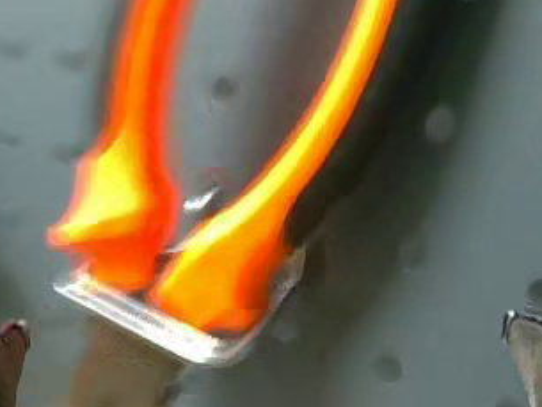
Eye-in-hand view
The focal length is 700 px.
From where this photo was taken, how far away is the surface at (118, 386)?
13.8 centimeters
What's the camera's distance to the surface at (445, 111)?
12.7 centimeters
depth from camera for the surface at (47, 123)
18.2 centimeters
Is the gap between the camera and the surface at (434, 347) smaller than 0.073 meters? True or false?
false
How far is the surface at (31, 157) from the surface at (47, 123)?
1.2 centimeters
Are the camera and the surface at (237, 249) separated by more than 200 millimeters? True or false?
false
